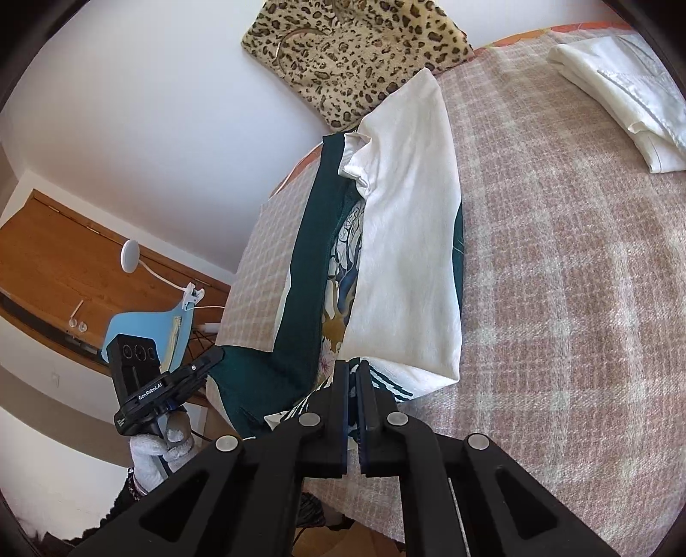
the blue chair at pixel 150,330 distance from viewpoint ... 39 in
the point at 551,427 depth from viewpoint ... 4 in
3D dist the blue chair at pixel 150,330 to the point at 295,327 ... 43 in
